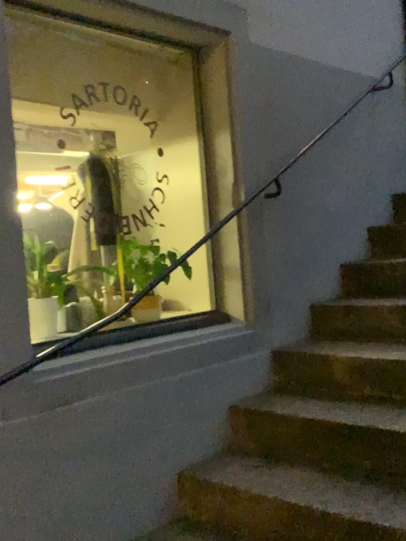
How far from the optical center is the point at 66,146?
370cm

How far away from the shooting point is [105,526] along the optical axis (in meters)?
2.35

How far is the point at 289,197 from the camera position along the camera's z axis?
3.25 meters

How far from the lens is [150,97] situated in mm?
3231

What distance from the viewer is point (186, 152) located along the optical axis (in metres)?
3.27

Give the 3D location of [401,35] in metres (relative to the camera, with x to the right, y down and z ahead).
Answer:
(1.26, -1.48, 4.29)

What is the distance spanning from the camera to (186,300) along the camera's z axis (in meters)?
3.24

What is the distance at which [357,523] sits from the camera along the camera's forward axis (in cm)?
203

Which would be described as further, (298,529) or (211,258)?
(211,258)

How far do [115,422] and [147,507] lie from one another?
1.17 ft

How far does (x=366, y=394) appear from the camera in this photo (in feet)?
8.81

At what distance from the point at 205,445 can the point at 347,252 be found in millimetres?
1389

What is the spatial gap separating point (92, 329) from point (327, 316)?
125 cm

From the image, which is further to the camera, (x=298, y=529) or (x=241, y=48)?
(x=241, y=48)

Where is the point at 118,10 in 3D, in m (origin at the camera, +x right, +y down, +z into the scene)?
(-0.32, -0.98, 2.56)

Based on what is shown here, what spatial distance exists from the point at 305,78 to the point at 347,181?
609 mm

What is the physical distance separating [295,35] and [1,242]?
1.97m

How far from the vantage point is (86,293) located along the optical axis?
290 cm

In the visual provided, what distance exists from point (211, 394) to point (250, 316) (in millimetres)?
406

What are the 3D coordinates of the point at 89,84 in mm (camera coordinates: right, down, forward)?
(-471, -769, 2823)
